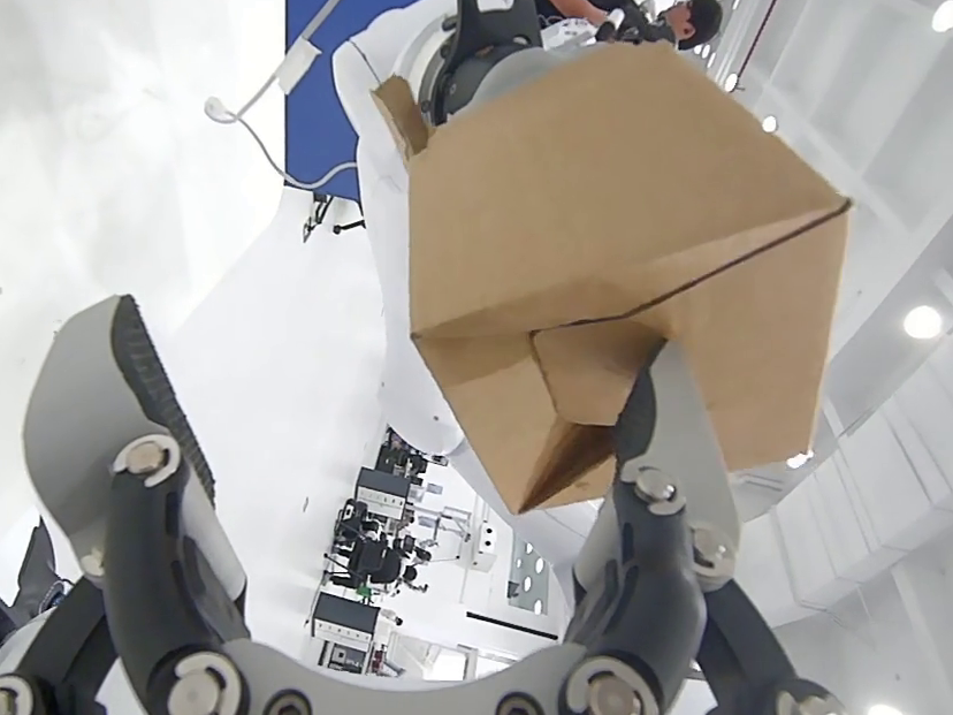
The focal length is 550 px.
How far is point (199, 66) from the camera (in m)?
0.416
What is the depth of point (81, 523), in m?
0.081
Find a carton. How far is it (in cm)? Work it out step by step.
Location: (607, 220)
Edges: (409, 308), (848, 225)
Apparent span = sqrt((848 - 409)^2 + (308 - 225)^2) = 447 px
Real span ≈ 8.3 cm
Distance = focal length * real span / apparent span = 550 * 8.3 / 447 = 10.2 cm
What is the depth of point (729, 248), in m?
0.099
